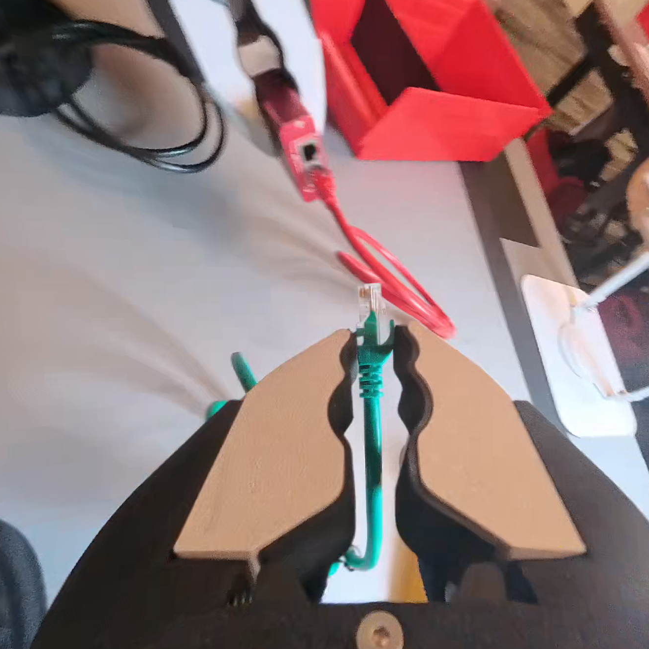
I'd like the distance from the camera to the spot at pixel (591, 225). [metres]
2.202 metres

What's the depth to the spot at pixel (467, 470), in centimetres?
7.1 centimetres

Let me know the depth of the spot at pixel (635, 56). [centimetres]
151.4 centimetres

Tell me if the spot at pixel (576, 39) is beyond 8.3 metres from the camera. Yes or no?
No

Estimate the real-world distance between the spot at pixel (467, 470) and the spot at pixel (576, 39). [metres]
5.676 metres

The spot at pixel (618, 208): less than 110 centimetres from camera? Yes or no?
No

